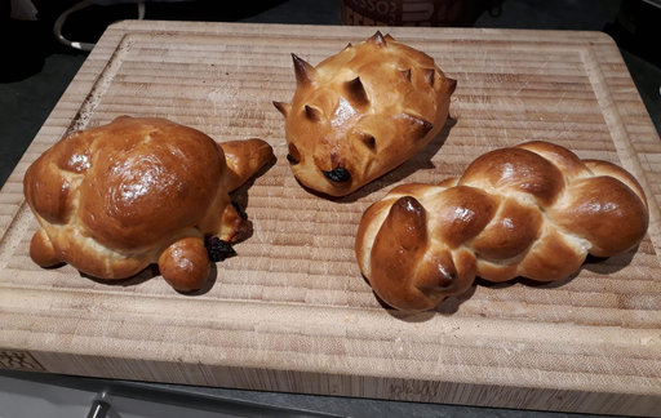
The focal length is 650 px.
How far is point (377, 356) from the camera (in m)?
0.371
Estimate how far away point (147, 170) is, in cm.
37.6
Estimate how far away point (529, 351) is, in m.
0.370
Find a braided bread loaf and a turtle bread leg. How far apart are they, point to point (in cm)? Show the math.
Braided bread loaf: at (497, 225), depth ≈ 36.5 cm
Turtle bread leg: at (244, 160), depth ≈ 42.9 cm
Difference across the image ≈ 15.6 cm
Depth difference = 42.9 − 36.5 = 6.4 cm
Total distance = √(difference across the image² + depth difference²) = √(15.6² + 6.4²) = 16.9 cm
